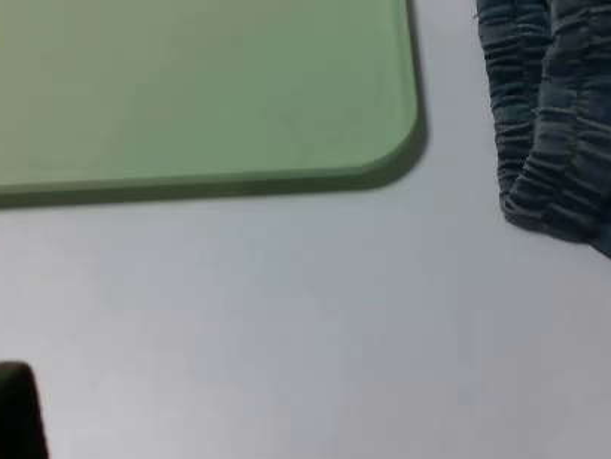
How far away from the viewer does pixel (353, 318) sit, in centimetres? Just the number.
35.7
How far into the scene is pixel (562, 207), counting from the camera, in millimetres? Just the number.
377
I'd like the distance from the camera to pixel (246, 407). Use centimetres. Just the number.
34.3
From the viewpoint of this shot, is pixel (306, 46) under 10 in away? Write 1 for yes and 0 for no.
0
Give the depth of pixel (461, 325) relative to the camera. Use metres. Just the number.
0.353
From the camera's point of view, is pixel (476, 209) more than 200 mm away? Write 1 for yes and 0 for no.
1
